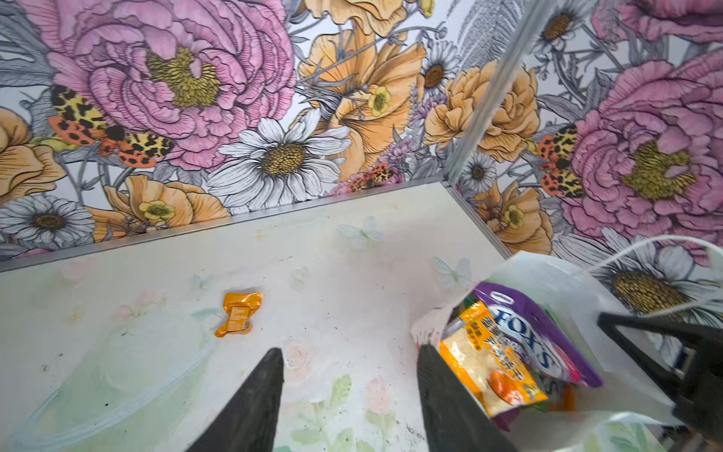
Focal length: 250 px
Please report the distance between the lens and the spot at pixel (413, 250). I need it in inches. 25.8in
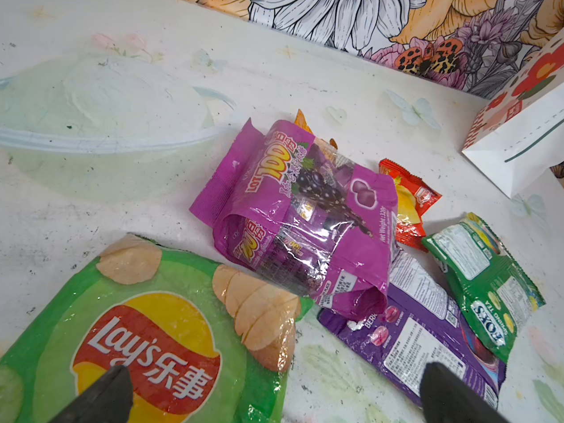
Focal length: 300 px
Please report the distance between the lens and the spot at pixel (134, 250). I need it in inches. 7.8in
